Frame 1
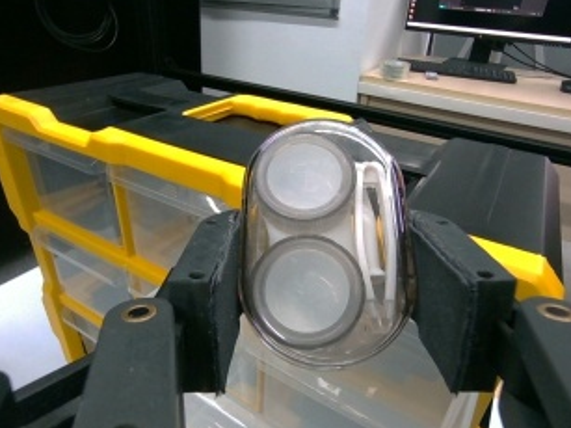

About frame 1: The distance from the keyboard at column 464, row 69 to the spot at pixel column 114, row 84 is 1397 mm.
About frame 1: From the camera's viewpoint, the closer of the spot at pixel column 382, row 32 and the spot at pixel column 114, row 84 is the spot at pixel column 114, row 84.
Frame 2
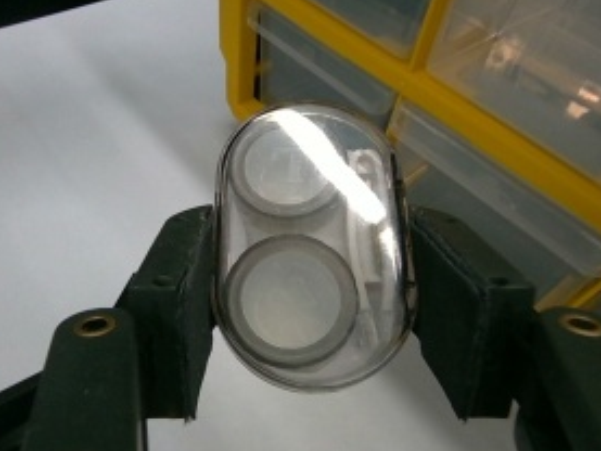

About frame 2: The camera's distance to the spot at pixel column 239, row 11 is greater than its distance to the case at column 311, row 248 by 194 mm.
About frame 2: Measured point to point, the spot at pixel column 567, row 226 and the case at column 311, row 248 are 152 mm apart.
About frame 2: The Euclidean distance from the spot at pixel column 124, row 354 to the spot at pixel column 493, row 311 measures 53 mm.
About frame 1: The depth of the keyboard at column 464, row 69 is 1441 mm.
